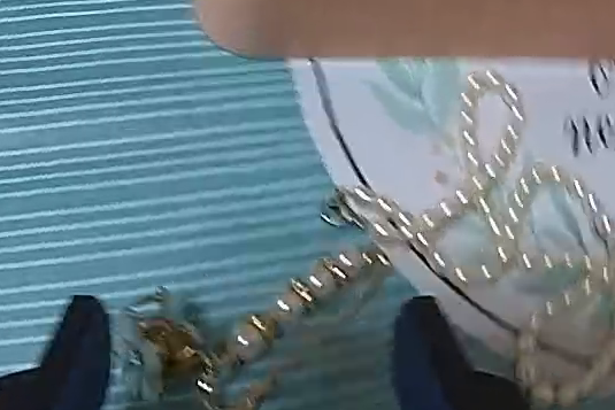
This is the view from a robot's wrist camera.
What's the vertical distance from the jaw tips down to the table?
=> 0.8 inches.
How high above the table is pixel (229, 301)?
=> 0.0 inches.
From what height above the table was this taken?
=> 5.8 inches.
